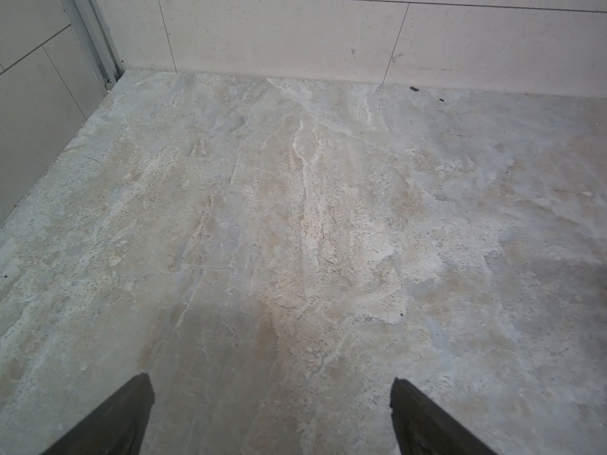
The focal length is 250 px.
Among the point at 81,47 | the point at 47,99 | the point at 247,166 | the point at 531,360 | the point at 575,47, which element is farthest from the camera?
the point at 575,47

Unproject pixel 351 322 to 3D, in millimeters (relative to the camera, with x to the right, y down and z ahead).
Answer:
(30, 58, 170)

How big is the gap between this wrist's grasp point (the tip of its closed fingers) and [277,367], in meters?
0.062

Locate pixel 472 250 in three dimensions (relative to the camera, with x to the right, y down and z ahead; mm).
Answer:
(129, 17, 212)

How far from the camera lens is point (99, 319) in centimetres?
15.0

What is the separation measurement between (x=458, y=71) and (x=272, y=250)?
354mm

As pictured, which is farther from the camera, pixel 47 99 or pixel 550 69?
pixel 550 69

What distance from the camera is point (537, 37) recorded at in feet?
1.141

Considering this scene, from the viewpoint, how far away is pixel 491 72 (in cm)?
36.9

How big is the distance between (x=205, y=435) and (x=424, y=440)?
0.109m

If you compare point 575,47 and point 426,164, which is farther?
point 575,47

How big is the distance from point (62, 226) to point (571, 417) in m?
0.355

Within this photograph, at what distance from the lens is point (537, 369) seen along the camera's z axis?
6.62 inches

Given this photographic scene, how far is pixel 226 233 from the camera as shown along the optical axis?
0.195 metres

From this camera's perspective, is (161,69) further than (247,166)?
Yes

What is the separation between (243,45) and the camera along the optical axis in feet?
1.081

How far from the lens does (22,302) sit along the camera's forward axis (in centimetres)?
14.9

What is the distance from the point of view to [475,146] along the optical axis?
284 mm

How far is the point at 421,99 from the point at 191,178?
11.27 inches

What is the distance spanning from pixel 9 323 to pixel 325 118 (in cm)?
31.0

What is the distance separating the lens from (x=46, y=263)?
165 mm

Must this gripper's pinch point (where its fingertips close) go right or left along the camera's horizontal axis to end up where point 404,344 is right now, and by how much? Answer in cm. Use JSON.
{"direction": "right", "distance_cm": 7.2}

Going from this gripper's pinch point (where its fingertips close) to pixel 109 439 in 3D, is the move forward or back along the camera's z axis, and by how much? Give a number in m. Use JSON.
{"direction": "back", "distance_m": 0.035}

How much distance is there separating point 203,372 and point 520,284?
0.224 m

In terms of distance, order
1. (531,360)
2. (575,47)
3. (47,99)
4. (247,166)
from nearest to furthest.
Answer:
(531,360) → (247,166) → (47,99) → (575,47)

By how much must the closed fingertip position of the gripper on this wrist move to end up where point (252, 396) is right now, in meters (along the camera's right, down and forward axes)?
(-0.019, 0.037, 0.046)

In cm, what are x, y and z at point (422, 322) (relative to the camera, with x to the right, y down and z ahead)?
(7.6, 5.9, 17.6)
